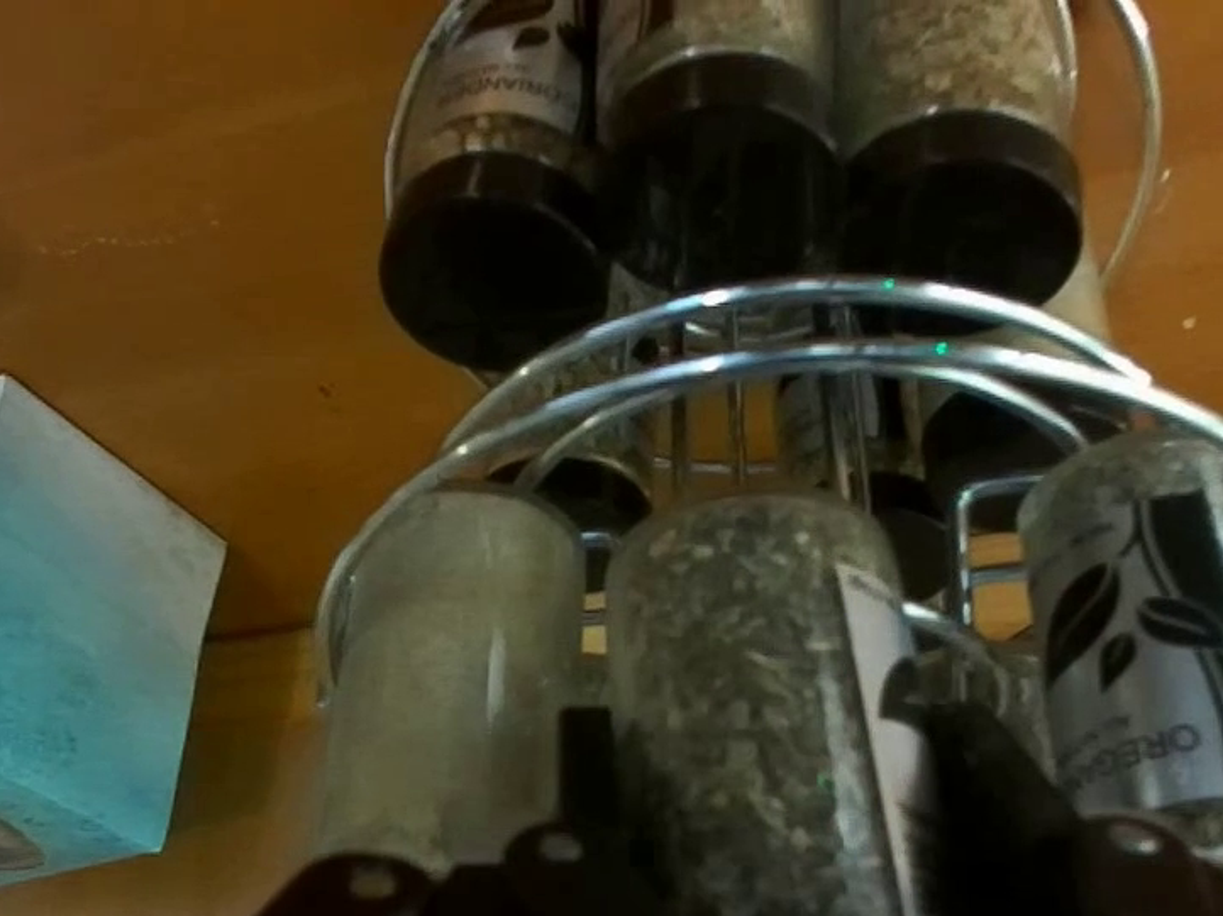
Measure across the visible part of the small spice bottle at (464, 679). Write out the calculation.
Actual span ≈ 4.2 cm
Edge pixels: (337, 659), (571, 696)
Span in the image = √((571 − 337)² + (696 − 659)²) = 237 px
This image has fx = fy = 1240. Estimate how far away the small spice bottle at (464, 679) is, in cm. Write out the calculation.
Distance from the camera = focal length × actual span / span in the image = 1240 × 4.2 / 237 = 22.0 cm
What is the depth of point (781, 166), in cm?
21.2
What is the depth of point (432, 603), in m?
0.206
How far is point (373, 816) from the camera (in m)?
0.189
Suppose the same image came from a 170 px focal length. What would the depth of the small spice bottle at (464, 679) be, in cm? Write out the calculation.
Distance from the camera = focal length × actual span / span in the image = 170 × 4.2 / 237 = 3.0 cm
